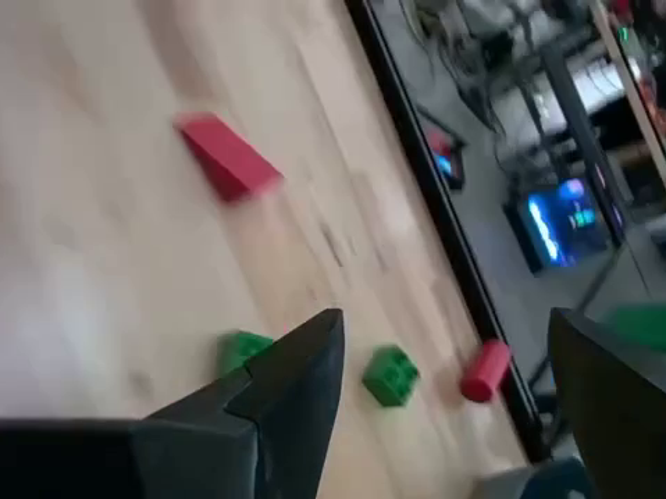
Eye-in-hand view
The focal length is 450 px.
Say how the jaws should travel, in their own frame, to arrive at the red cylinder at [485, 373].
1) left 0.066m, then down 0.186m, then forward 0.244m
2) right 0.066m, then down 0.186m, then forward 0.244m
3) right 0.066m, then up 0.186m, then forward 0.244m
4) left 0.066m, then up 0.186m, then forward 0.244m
2
